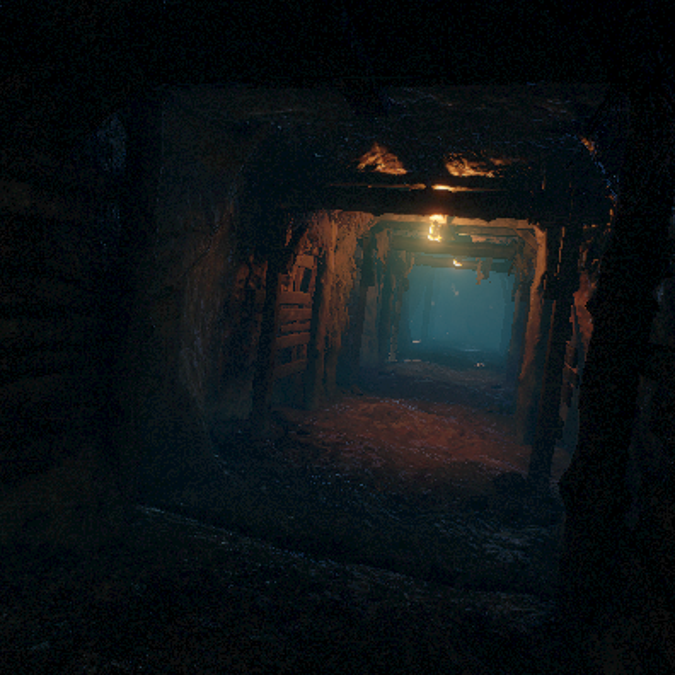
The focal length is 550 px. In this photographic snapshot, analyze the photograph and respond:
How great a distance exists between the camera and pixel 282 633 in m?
3.98

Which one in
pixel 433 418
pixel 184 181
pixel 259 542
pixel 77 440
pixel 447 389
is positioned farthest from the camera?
pixel 447 389

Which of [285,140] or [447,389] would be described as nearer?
[285,140]

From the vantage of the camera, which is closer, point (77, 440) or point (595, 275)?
point (77, 440)

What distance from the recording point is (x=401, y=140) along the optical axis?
7082 millimetres

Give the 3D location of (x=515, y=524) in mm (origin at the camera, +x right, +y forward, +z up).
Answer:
(2107, 6669, -2228)

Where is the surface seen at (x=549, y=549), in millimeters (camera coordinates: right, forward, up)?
(2103, 5606, -2119)

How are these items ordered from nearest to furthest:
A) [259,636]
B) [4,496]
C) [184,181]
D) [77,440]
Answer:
[259,636] → [4,496] → [77,440] → [184,181]

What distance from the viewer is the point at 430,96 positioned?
17.9 feet

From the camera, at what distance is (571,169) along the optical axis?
7.26m

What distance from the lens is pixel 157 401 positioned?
20.8 feet

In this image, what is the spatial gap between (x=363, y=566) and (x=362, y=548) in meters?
0.36

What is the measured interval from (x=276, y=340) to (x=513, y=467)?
4.33 meters

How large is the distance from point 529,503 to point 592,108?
185 inches

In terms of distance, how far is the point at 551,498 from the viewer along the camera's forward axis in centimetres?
729

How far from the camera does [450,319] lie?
34197mm

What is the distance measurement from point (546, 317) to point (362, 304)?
572cm

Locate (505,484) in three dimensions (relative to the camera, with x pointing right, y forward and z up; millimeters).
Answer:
(2204, 7385, -1955)

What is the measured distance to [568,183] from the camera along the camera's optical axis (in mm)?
7339

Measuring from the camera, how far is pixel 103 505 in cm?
495

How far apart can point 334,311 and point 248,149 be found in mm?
5567

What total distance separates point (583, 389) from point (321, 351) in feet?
23.9

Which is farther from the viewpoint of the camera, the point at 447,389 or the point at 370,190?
the point at 447,389
